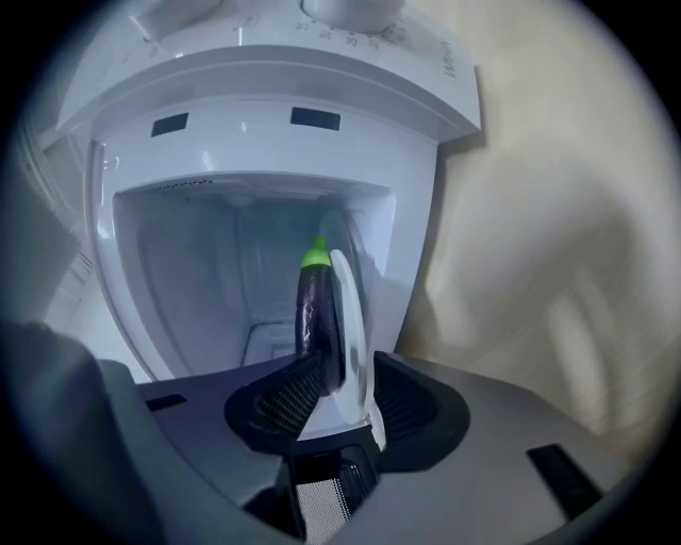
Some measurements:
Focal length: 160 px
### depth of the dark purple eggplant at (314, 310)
123 millimetres

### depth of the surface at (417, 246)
107 millimetres

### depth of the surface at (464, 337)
90 millimetres

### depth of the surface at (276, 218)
301 millimetres

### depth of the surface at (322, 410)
199 millimetres

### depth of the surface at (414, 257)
110 millimetres

